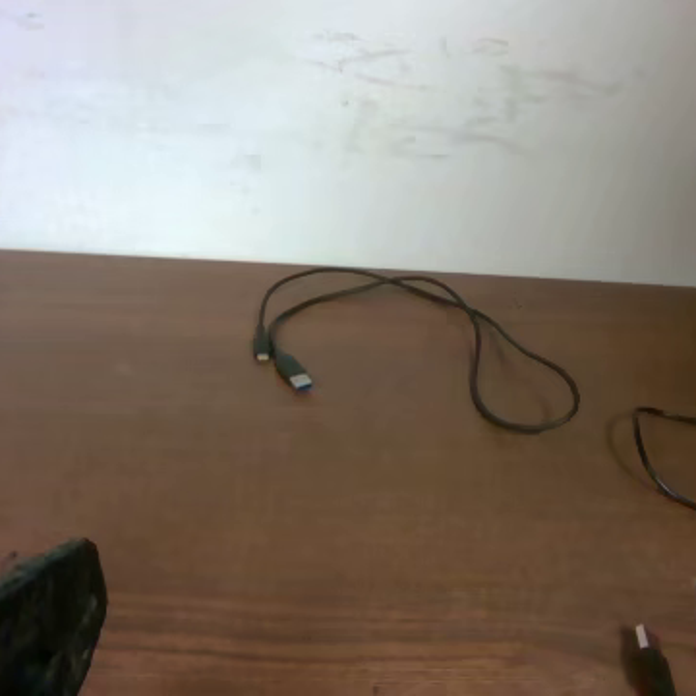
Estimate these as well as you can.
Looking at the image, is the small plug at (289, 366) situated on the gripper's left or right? left
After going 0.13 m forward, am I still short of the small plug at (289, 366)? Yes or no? yes
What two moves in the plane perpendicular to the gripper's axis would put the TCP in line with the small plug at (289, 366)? left: 0.089 m and down: 0.128 m
